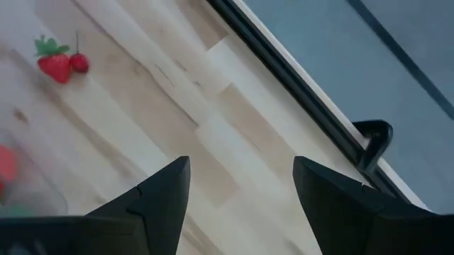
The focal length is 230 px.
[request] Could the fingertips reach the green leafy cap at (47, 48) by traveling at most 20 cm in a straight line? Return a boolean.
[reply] False
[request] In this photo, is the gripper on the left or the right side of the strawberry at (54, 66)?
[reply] Right
